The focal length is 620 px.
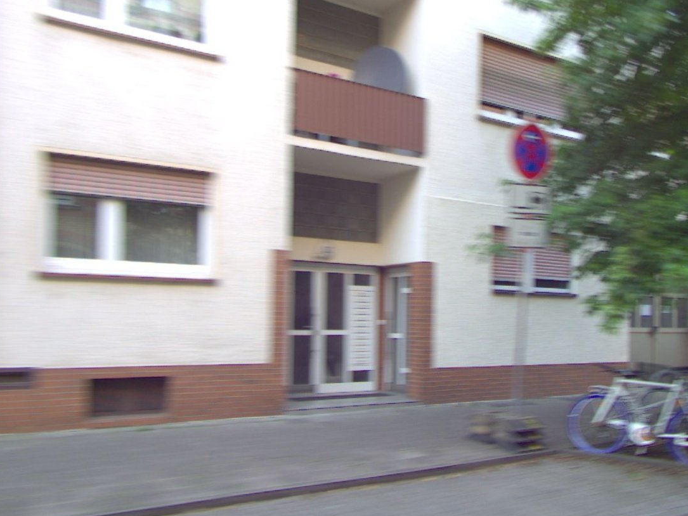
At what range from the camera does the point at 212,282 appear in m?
8.05

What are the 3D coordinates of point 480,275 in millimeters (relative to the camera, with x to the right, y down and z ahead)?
(2251, 278, 10206)

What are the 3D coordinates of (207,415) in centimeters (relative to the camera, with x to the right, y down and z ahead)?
(-173, 193, 788)

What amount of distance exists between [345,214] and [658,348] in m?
7.53

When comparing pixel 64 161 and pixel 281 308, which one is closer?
pixel 64 161

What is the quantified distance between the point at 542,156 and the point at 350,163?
379 centimetres

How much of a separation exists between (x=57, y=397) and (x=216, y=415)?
1.88m

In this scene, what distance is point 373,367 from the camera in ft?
34.9

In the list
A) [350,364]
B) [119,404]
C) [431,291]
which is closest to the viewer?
[119,404]

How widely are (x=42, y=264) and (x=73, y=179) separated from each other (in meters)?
1.01

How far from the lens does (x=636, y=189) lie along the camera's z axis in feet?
23.0

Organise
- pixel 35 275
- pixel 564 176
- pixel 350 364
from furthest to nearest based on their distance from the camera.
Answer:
1. pixel 350 364
2. pixel 564 176
3. pixel 35 275

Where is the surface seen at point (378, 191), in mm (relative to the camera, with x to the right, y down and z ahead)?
(604, -1081, 10781)

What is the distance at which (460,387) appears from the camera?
984cm

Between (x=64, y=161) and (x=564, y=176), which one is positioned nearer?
(x=64, y=161)

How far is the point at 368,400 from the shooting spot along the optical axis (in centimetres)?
1066

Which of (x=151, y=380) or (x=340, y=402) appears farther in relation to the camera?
(x=340, y=402)

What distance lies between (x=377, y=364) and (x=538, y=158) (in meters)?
5.03

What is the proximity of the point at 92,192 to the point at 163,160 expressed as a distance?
0.90 meters

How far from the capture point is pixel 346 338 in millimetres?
10457

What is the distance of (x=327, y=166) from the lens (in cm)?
1017

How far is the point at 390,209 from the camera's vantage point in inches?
410

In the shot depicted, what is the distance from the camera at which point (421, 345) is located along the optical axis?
9579 millimetres
